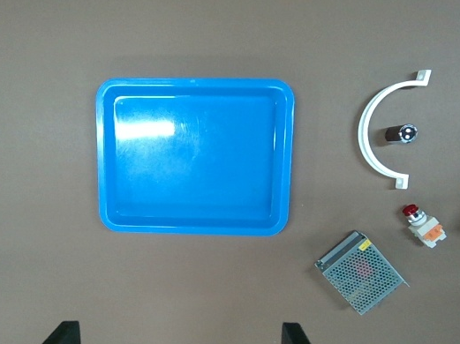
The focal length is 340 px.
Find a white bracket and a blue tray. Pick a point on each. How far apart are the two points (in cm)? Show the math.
White bracket: pixel (422, 79), depth ≈ 55.5 cm
Blue tray: pixel (194, 151), depth ≈ 61.0 cm
Gap across the image ≈ 39.0 cm
Depth gap = 61.0 − 55.5 = 5.5 cm
Distance = √(gap across the image² + depth gap²) = √(39.0² + 5.5²) = 39.4 cm
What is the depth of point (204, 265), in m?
0.646
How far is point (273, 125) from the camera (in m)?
0.597
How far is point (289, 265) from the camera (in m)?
0.640
